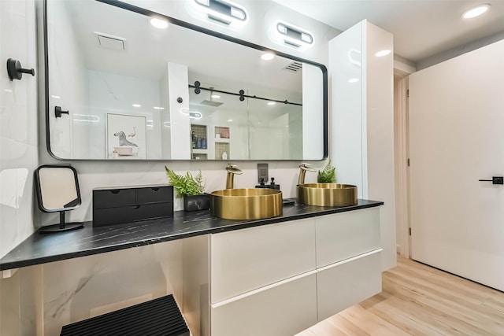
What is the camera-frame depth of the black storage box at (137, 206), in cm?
103.0
